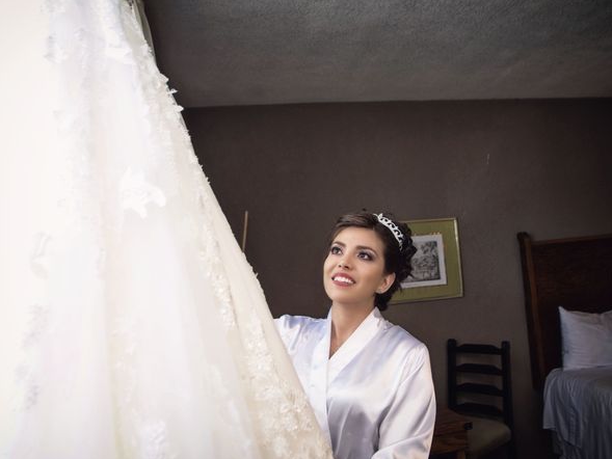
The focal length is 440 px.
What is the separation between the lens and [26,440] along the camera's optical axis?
59cm

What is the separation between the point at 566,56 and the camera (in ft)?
9.69

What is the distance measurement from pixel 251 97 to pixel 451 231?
1.90 m

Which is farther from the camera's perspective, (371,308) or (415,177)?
(415,177)

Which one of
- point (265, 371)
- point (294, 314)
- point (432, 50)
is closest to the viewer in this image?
point (265, 371)

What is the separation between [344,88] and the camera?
126 inches

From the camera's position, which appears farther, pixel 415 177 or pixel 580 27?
pixel 415 177

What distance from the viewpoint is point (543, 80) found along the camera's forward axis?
11.1ft

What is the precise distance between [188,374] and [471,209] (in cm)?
336

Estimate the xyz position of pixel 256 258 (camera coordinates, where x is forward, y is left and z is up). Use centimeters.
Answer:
(329, 38, -22)

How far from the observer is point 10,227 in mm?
741

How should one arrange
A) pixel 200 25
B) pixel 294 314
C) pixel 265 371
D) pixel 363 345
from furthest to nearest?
pixel 294 314
pixel 200 25
pixel 363 345
pixel 265 371

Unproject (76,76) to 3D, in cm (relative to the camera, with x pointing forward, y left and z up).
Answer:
(81, 43, 29)

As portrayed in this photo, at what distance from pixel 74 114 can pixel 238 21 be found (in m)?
1.64

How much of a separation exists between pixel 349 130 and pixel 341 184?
446 mm

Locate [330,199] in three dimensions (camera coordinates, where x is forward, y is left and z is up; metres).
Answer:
(3.43, -0.20, 0.23)

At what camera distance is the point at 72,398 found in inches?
24.8

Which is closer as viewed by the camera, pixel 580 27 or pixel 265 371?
pixel 265 371

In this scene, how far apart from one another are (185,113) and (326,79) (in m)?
1.10

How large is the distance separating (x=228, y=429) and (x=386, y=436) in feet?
2.55

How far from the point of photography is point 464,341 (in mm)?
3508

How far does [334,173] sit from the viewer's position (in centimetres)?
346

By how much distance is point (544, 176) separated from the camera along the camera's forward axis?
12.5 ft
